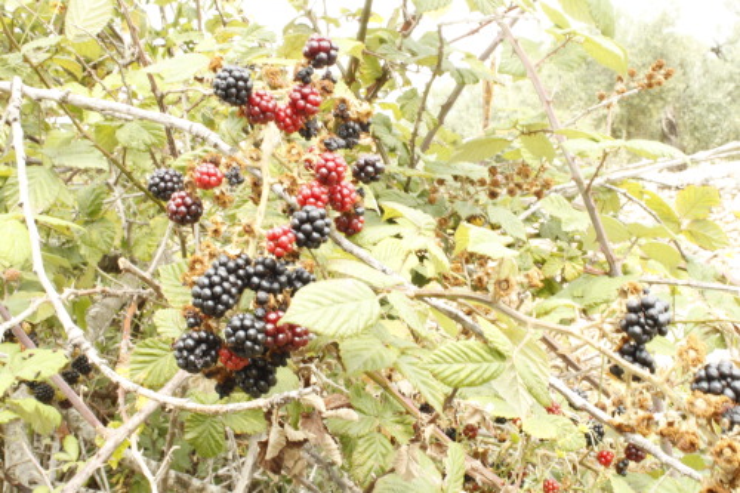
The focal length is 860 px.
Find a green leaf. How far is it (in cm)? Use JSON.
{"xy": [335, 308], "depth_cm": 26.6}
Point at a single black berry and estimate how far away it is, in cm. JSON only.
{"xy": [197, 350], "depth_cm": 27.8}
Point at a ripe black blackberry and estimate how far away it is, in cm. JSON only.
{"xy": [221, 284], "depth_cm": 27.1}
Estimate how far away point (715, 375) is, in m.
0.260
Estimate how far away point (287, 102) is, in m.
0.331
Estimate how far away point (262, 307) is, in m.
0.276
